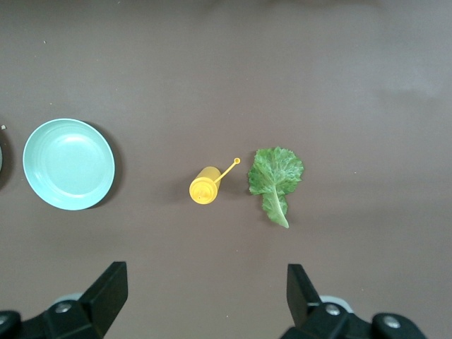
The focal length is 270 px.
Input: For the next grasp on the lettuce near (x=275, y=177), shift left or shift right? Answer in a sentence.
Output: The lettuce near (x=275, y=177) lies to the gripper's right.
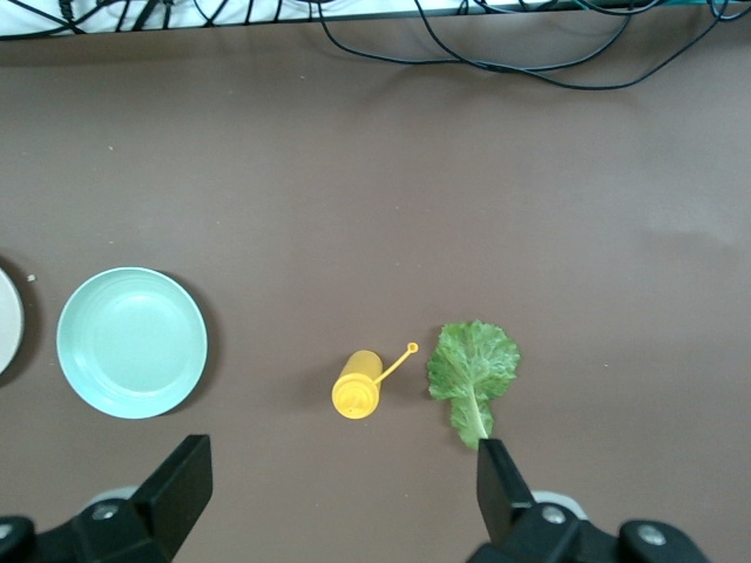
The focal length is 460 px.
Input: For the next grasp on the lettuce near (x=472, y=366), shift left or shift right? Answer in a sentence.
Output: The lettuce near (x=472, y=366) lies to the gripper's right.
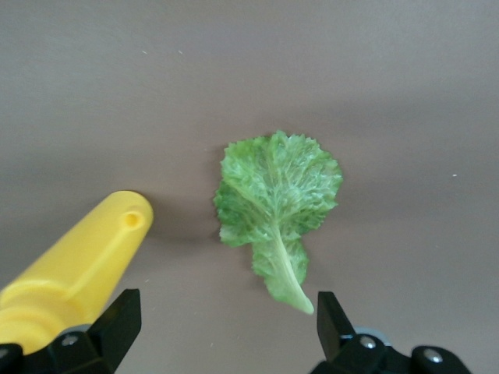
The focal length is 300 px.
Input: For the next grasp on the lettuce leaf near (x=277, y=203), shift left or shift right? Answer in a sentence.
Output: The lettuce leaf near (x=277, y=203) lies to the gripper's right.
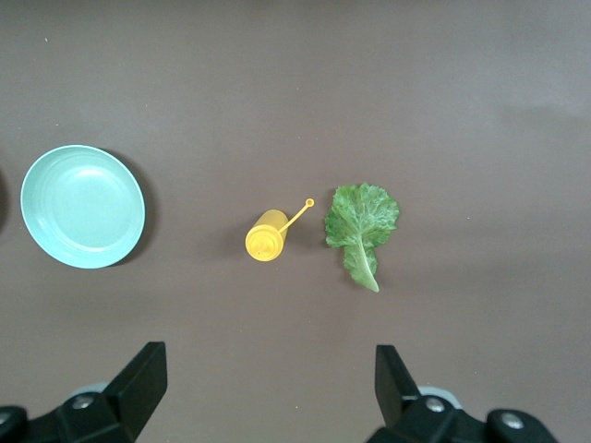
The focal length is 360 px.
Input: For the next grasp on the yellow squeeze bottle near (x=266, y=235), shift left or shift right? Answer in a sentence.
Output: The yellow squeeze bottle near (x=266, y=235) lies to the gripper's left.
